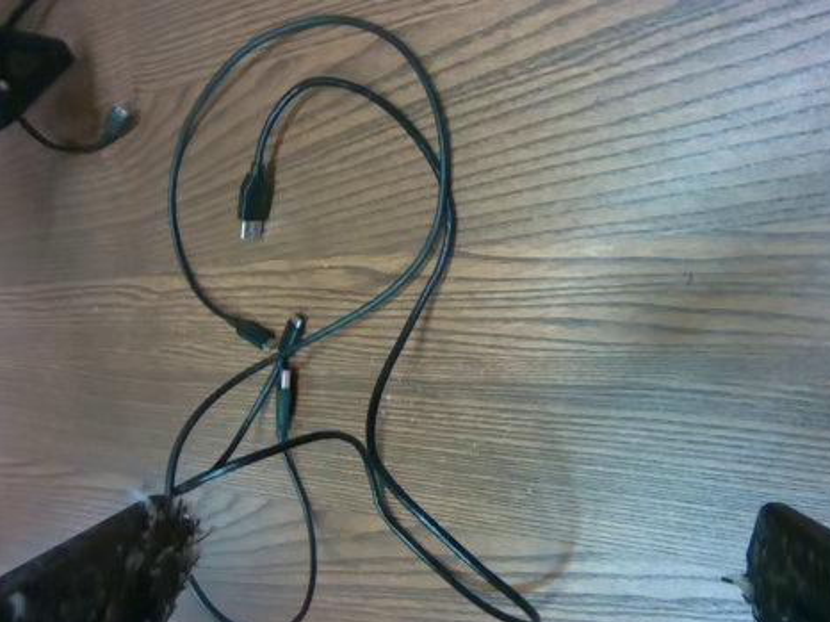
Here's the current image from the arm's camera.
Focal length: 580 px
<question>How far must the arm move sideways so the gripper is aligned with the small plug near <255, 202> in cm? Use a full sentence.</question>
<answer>Measured sideways from the fingers, the position of the small plug near <255, 202> is 13.7 cm to the left.</answer>
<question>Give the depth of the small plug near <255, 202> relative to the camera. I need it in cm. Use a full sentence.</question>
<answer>The range from the camera to the small plug near <255, 202> is 35.1 cm.</answer>
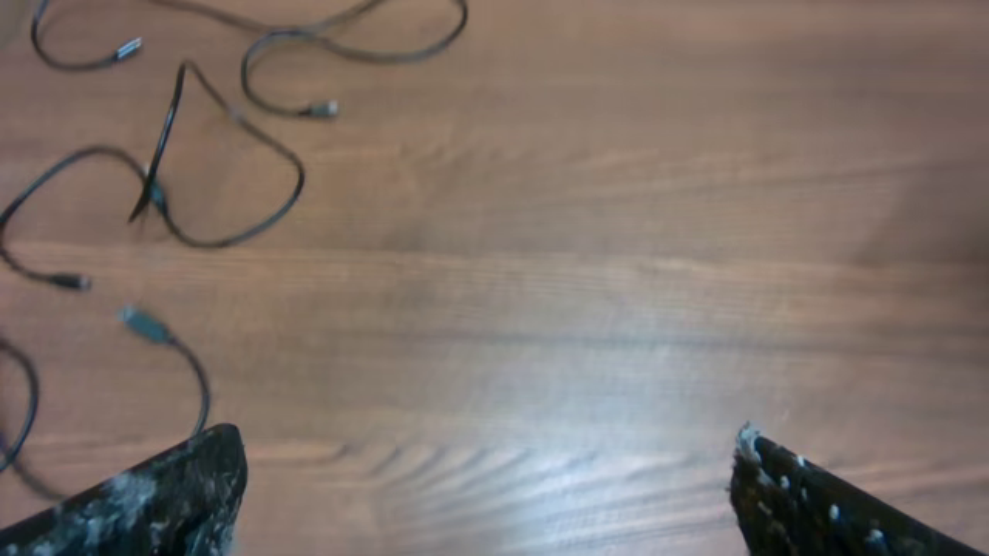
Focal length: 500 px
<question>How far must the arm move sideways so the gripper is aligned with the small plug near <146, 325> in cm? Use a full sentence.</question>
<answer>Measured sideways from the fingers, the position of the small plug near <146, 325> is 28.4 cm to the left.</answer>
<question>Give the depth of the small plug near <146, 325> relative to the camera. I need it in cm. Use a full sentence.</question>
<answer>The range from the camera to the small plug near <146, 325> is 40.3 cm.</answer>
